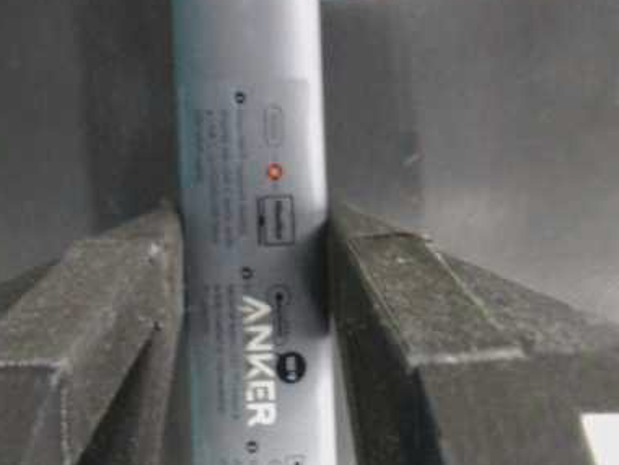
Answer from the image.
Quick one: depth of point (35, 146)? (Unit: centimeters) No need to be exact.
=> About 16 centimeters from the camera.
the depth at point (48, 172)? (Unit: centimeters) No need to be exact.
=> 16 centimeters, roughly.
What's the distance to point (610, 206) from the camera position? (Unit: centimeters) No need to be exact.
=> About 16 centimeters from the camera.
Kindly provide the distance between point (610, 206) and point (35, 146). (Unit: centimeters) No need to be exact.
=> About 9 centimeters apart.
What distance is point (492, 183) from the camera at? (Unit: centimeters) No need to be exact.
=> Somewhere near 16 centimeters.
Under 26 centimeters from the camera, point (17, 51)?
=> yep
